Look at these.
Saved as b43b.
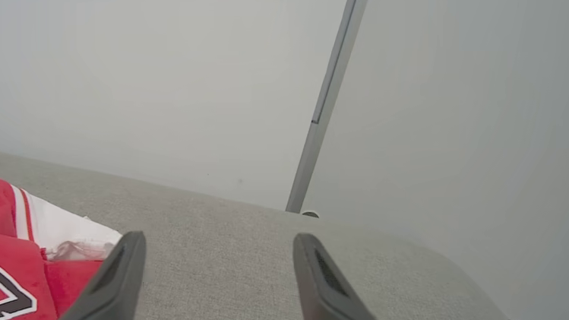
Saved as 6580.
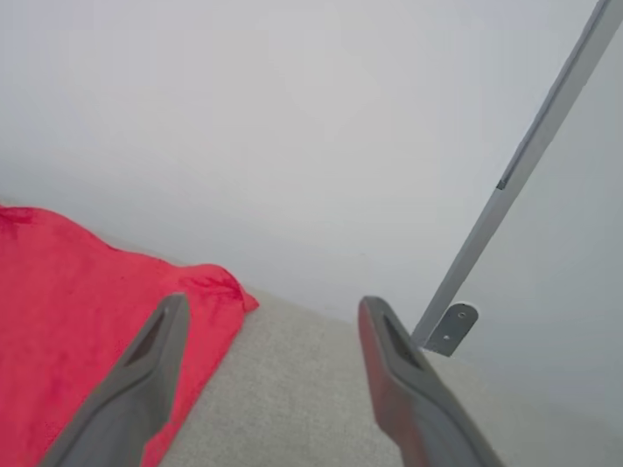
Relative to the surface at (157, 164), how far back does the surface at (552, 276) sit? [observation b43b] 201 mm, approximately.
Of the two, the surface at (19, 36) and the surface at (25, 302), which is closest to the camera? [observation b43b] The surface at (25, 302) is nearer.
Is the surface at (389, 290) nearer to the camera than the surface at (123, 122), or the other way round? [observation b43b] The closer one is the surface at (389, 290).
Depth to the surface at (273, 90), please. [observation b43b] Roughly 686 mm.
